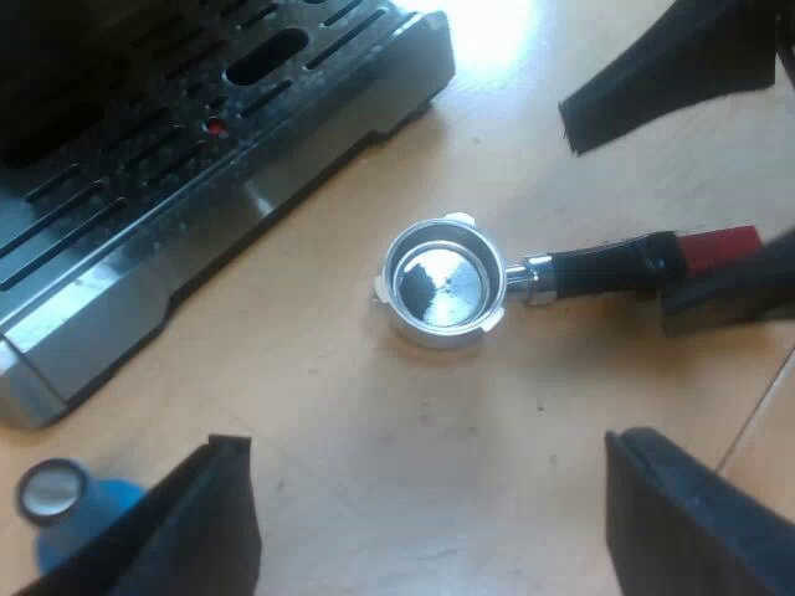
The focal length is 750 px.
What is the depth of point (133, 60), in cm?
39.5
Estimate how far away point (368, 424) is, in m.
0.35
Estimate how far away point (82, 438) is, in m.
0.34
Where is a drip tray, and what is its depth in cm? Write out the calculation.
Location: (155, 149)
Edge pixels: (76, 47), (245, 244)
Apparent size = √((245 − 76)² + (244 − 47)²) = 260 px
Physical size ≈ 13.2 cm
Depth = focal length × physical size ÷ apparent size = 750 × 13.2 ÷ 260 = 38.1 cm
